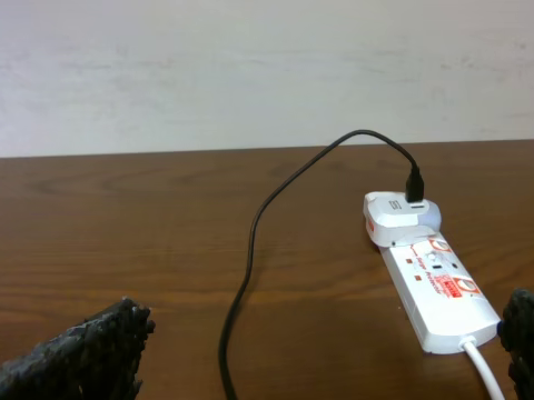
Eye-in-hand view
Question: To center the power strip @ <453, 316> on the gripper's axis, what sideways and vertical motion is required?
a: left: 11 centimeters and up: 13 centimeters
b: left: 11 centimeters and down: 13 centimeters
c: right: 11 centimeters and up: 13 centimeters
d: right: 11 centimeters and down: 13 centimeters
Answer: d: right: 11 centimeters and down: 13 centimeters

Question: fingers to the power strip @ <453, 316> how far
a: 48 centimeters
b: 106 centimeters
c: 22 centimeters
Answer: c: 22 centimeters

